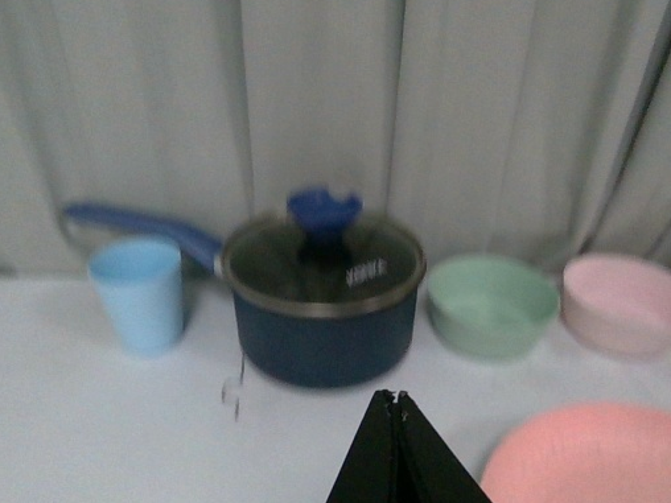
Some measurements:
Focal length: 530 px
Q: Does the pink plate located at (629,502) appear deeper in the image than the spot at (115,15)?
A: No
Q: how far is it the pink plate located at (629,502) to the spot at (361,435)
A: Approx. 33.9 centimetres
Q: Does the spot at (361,435) appear closer to the camera than the spot at (538,65) in this picture?
A: Yes
Q: How much more distant from the viewpoint is the spot at (459,234) than the spot at (597,412)?
A: Approx. 16.4 centimetres
Q: Where along the depth axis is the spot at (486,234), counting from the camera?
A: Approx. 53.4 centimetres
Q: The spot at (285,184) — depth?
A: Approx. 49.3 centimetres
